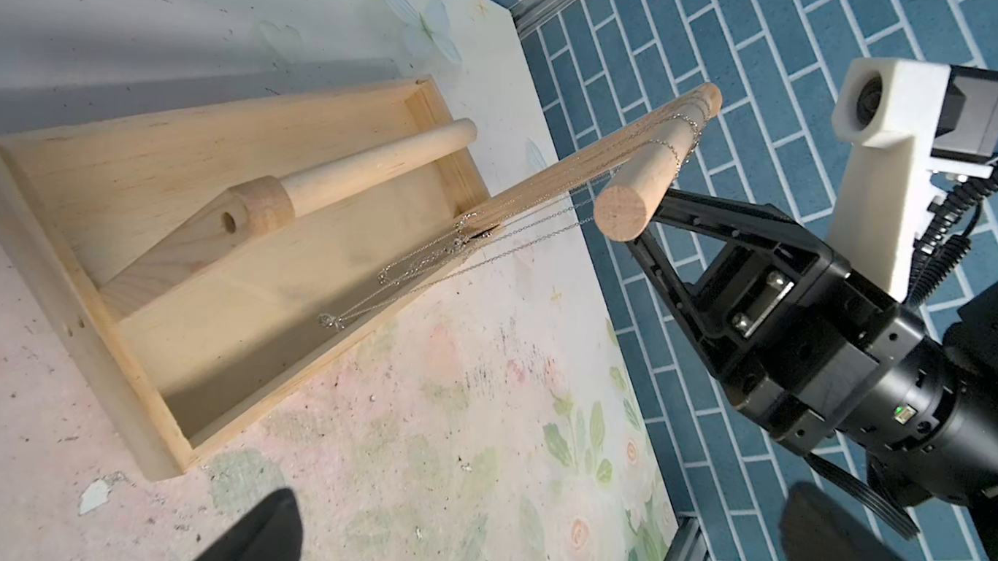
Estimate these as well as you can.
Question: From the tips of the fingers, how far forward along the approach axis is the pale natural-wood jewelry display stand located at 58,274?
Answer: 0.107 m

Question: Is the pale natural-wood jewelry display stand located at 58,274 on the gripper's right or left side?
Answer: left

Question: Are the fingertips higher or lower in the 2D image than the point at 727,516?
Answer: higher

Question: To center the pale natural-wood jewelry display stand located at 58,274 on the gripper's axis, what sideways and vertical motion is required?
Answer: 0.199 m to the left and 0.023 m down

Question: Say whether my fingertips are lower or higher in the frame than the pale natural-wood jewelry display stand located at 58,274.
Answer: lower

